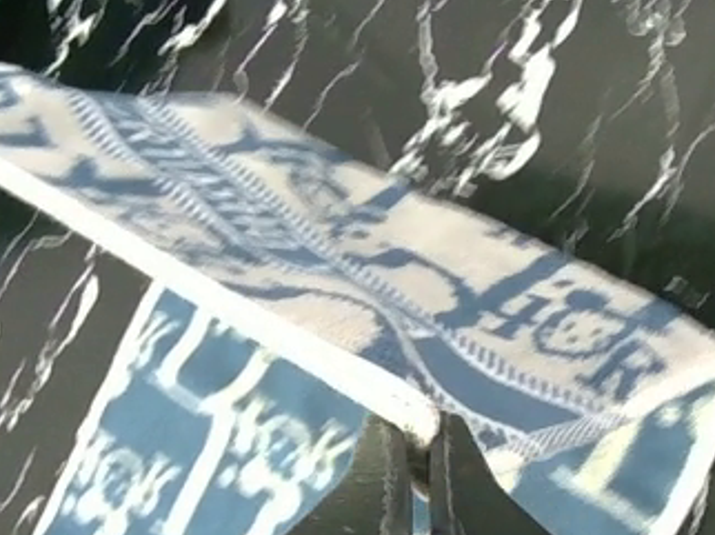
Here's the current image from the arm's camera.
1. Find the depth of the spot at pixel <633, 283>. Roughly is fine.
0.29 m
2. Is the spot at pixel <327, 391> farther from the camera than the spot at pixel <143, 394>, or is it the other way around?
the spot at pixel <143, 394>
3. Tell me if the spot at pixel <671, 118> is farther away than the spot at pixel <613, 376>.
yes
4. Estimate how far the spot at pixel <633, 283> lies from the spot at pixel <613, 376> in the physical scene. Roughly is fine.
0.07 m
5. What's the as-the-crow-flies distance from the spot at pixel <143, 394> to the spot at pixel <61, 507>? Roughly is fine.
0.07 m
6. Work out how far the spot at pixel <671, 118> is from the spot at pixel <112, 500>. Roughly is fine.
0.28 m
